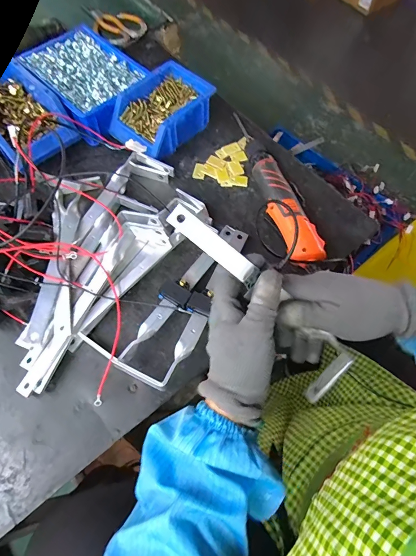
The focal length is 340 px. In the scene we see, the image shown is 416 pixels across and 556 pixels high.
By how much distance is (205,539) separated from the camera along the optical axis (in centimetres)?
25.8

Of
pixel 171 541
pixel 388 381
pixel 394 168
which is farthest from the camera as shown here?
pixel 394 168

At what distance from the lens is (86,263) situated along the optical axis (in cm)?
47.1

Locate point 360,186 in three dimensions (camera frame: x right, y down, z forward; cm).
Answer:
(54.9, -33.0, 123.3)

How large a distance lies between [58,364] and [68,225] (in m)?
0.191

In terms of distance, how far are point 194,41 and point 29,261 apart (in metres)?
1.909

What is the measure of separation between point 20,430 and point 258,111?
1.841 m

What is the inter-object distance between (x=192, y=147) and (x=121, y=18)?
0.374 meters

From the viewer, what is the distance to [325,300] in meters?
0.319

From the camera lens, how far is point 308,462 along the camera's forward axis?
0.426m

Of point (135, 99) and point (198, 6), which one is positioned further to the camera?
point (198, 6)

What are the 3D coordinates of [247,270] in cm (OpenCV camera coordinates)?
(3.9, -0.7, 33.5)

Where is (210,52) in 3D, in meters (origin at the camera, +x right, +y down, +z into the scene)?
(0.016, -1.249, 1.904)

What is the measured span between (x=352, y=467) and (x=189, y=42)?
2.163 m

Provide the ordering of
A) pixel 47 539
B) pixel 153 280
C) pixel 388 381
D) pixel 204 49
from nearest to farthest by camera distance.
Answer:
1. pixel 47 539
2. pixel 153 280
3. pixel 388 381
4. pixel 204 49

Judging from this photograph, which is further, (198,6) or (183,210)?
(198,6)

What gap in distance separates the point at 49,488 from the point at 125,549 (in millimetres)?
148

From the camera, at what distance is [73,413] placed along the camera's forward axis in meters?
0.398

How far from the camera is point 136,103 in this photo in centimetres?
55.2

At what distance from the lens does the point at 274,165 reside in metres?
0.514

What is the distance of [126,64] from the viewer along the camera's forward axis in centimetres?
58.3

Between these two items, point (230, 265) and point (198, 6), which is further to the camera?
point (198, 6)

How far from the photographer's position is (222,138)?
0.592m
